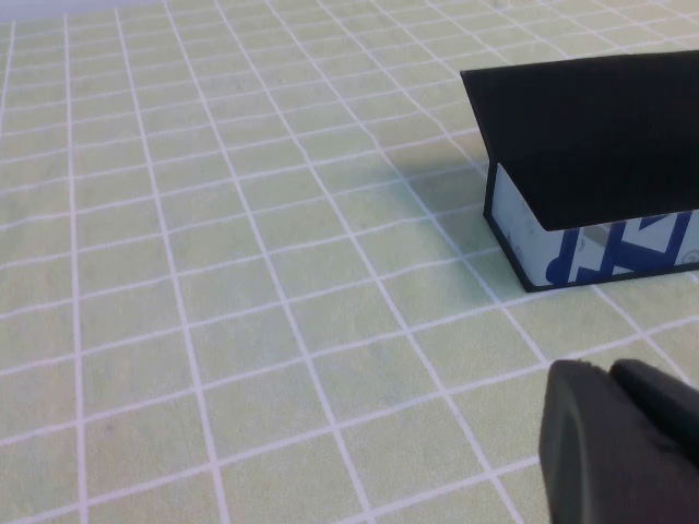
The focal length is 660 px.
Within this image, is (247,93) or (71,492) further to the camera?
(247,93)

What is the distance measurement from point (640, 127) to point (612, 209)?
5.6 centimetres

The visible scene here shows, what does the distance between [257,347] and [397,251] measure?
96mm

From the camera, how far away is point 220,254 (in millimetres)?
357

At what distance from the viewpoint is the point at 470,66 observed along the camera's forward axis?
1.747ft

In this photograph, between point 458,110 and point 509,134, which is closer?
point 509,134

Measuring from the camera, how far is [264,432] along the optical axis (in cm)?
26.4

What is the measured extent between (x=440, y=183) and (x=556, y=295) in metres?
0.12

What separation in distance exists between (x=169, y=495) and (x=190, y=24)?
1.701ft

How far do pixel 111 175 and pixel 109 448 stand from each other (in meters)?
0.22

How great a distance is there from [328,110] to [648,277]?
258 millimetres

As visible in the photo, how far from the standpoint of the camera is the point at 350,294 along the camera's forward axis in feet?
1.07

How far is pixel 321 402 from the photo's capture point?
27.4 centimetres

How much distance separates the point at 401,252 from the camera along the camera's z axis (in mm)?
350

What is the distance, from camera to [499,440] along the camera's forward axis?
0.25 m

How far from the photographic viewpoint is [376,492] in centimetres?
24.1

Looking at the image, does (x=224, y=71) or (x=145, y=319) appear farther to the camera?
(x=224, y=71)

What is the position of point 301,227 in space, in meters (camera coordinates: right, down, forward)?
(-0.025, -0.025, 0.373)

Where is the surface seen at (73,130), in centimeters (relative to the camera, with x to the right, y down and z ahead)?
(-19.6, -10.2, 48.0)

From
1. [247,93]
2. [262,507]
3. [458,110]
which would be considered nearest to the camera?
[262,507]

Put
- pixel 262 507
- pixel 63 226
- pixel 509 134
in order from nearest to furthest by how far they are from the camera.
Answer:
1. pixel 262 507
2. pixel 509 134
3. pixel 63 226

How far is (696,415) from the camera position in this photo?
88 millimetres

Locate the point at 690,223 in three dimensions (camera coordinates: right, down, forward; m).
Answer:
(0.159, -0.022, 0.307)
